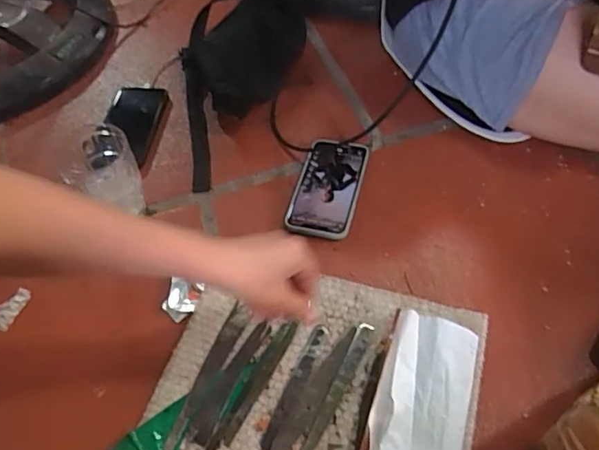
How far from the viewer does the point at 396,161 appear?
69.7 cm

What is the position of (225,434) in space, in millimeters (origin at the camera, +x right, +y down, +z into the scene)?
(-71, 200, 499)

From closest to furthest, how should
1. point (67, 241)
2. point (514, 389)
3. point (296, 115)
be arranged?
point (67, 241), point (514, 389), point (296, 115)

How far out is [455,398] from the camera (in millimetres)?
489

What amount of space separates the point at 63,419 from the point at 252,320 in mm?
208

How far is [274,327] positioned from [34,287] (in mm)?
286

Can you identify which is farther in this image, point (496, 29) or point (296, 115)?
point (296, 115)

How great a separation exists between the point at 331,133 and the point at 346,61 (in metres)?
0.169

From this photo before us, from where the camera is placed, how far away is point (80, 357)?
1.827 feet

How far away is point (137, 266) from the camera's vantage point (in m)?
0.387

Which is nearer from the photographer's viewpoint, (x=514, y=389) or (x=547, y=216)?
(x=514, y=389)

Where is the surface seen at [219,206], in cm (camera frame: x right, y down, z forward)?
(-10.5, -2.4, 69.0)

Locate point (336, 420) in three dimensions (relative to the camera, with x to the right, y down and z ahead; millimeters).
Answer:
(36, 187, 501)

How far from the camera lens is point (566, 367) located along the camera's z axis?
510 mm

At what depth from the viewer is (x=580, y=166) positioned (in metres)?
0.667

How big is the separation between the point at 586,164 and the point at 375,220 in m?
0.284

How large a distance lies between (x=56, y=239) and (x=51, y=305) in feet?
0.912

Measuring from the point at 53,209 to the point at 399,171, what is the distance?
1.467 ft

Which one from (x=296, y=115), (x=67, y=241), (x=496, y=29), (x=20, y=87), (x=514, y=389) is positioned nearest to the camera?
(x=67, y=241)

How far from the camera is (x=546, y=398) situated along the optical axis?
1.628 feet

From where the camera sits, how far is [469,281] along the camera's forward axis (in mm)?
582

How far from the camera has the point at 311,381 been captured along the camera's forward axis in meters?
0.525

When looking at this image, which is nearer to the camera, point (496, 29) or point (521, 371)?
point (521, 371)
